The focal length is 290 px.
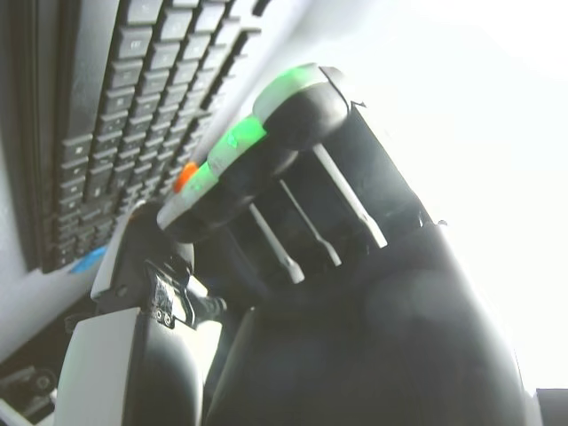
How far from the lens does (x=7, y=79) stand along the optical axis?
127 millimetres

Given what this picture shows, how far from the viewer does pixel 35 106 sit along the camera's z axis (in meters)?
0.135

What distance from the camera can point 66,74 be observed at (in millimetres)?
127

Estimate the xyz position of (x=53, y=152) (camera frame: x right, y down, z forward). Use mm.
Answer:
(-149, -44, 171)

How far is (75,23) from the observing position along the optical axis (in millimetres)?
109

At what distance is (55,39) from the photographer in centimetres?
11.3

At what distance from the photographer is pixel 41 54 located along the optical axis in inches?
4.49

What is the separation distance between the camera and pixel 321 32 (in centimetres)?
40.4

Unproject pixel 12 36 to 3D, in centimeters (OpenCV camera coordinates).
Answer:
(-11.5, -7.5, 11.0)

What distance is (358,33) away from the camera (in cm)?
39.4

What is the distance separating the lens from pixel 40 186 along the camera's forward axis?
19.2cm

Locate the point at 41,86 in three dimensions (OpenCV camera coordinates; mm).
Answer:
(-117, -63, 127)
